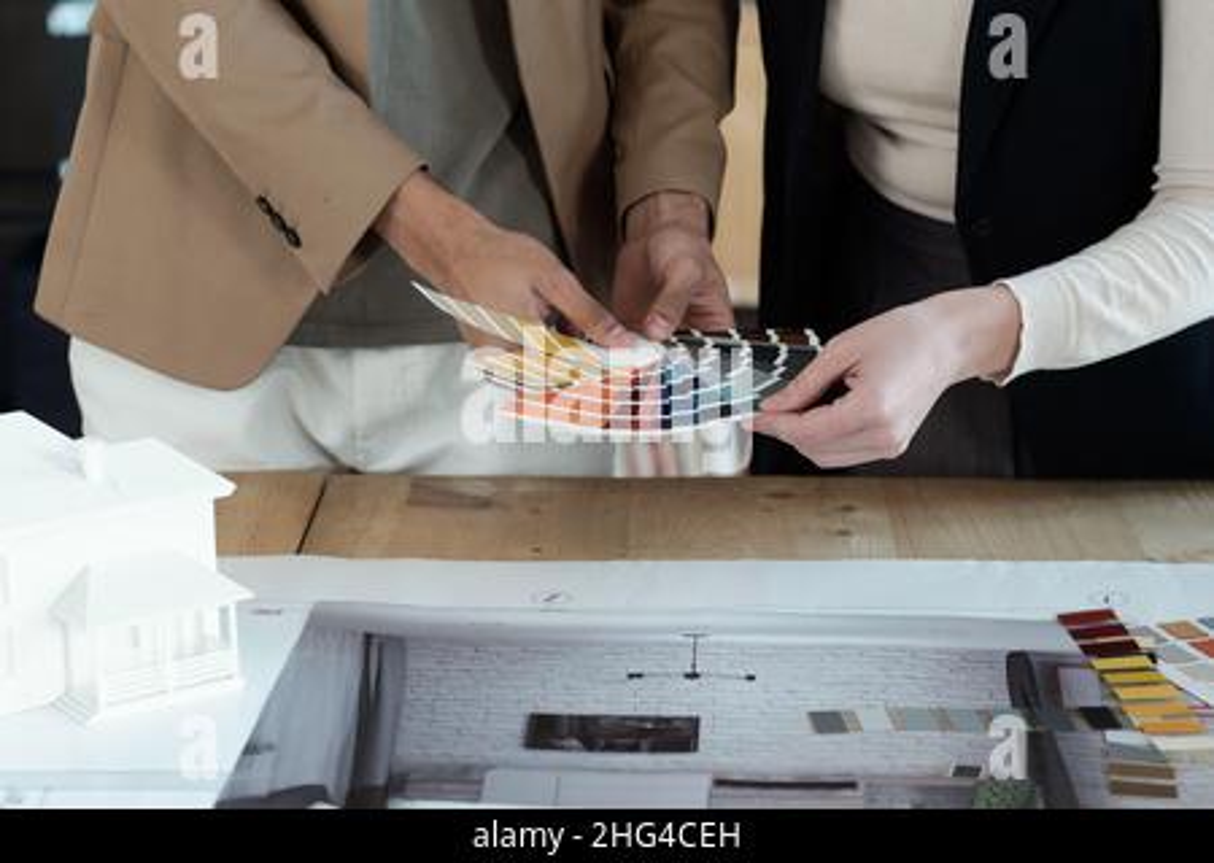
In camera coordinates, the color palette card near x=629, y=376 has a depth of 85 in.
